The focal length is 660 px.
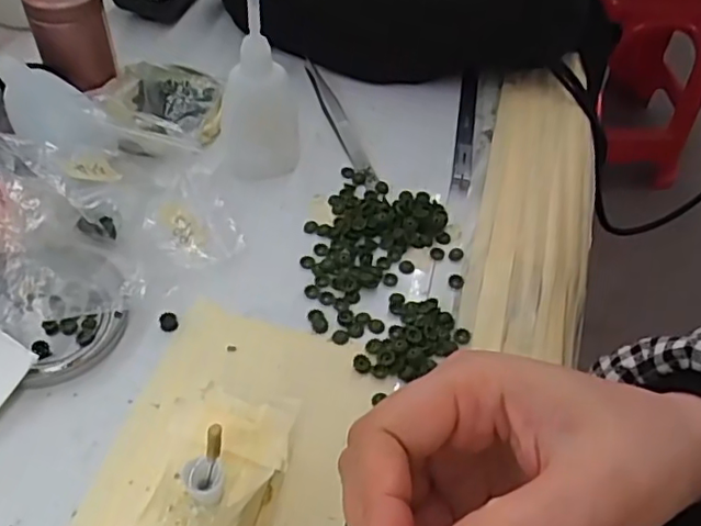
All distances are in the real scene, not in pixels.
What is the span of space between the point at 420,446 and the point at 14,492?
0.181 meters

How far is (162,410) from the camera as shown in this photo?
0.975 ft

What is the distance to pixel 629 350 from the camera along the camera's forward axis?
11.03 inches

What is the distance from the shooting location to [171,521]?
0.233 meters

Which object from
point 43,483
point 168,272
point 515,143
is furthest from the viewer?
point 515,143

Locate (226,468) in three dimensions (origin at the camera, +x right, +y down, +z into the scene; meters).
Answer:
(-0.047, 0.078, 0.246)

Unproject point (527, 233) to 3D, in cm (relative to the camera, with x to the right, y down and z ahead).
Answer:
(9.9, -1.6, 37.1)

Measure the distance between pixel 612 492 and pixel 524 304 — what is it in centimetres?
17.7

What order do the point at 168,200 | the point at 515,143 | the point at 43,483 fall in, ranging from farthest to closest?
the point at 515,143 > the point at 168,200 > the point at 43,483

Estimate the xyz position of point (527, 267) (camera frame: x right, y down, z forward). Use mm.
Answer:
(96, 3, 358)

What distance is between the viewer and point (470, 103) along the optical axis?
0.458 meters

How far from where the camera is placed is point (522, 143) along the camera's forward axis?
0.426 metres

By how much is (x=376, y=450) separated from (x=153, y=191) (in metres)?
0.248

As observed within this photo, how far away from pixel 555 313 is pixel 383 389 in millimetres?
106

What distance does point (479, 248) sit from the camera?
36.6cm

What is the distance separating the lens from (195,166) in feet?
1.285

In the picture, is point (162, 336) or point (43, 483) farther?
point (162, 336)

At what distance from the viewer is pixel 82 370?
0.305 metres

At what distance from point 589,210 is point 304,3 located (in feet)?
0.713

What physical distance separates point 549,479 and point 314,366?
15.9cm

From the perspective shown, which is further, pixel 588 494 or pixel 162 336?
pixel 162 336

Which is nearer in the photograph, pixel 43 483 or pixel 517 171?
pixel 43 483

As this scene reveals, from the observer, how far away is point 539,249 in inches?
14.46
